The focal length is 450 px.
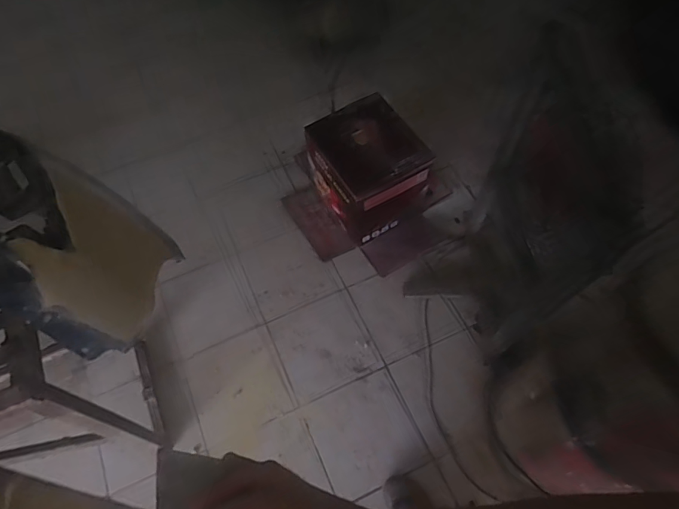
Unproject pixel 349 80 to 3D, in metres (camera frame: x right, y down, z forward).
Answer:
(0.043, -0.799, 2.073)

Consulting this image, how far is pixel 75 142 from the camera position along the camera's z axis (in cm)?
185.5

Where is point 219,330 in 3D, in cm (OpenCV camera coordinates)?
(-40.1, 25.4, 148.8)

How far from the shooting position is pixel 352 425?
133.8cm

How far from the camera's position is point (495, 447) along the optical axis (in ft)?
4.237

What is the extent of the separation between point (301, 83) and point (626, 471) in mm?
1945

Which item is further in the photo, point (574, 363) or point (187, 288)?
point (187, 288)

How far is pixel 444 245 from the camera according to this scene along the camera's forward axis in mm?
1637

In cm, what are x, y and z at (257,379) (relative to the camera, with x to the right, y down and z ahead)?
(-26.2, 39.7, 141.8)

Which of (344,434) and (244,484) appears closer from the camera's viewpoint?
(244,484)

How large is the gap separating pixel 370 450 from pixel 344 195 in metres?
0.768

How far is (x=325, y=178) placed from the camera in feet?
4.974

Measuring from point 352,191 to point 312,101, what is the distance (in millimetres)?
940

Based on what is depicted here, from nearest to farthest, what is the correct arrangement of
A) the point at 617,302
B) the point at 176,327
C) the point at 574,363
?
the point at 617,302 → the point at 574,363 → the point at 176,327

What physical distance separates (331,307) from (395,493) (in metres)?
0.581

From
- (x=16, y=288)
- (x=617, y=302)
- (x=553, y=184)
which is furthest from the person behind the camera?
(x=553, y=184)

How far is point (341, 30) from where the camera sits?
6.579 feet

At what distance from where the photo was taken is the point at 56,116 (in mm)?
2005

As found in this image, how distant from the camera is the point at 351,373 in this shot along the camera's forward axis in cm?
142.4

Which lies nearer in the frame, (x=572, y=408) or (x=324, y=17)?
(x=572, y=408)

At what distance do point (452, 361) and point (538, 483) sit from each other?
392mm

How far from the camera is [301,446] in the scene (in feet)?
3.860

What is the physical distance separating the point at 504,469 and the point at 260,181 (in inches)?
50.38
